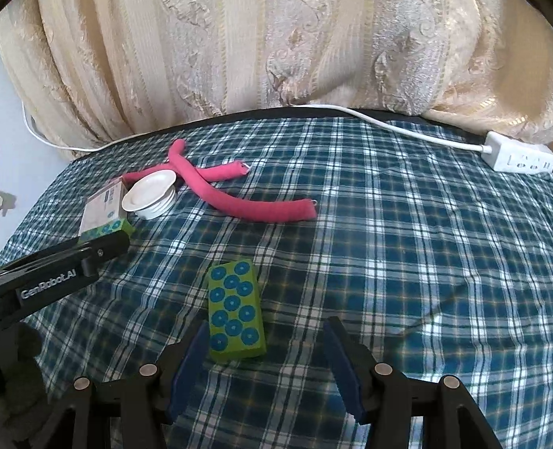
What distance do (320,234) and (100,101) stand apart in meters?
0.521

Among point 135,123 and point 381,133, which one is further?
point 135,123

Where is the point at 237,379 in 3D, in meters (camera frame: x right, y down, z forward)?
(-0.021, 0.083, 0.112)

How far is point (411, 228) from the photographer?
169 mm

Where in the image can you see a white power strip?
(520, 158)

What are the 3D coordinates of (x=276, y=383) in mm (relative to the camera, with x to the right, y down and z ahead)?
(1, 82, 108)

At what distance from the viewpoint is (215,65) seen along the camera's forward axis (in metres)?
0.331

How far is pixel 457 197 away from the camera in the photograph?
0.610 ft

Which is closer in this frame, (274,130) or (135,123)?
(274,130)

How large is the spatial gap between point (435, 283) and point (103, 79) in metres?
0.588

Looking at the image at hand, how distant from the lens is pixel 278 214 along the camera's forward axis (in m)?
0.186

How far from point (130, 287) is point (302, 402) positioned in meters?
0.153

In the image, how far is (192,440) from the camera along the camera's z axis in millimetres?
87

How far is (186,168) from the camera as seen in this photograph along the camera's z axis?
0.235 meters

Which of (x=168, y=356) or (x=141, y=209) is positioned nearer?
(x=168, y=356)

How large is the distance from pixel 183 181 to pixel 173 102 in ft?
0.783

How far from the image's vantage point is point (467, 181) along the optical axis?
0.663 ft

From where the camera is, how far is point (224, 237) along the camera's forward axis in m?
0.188
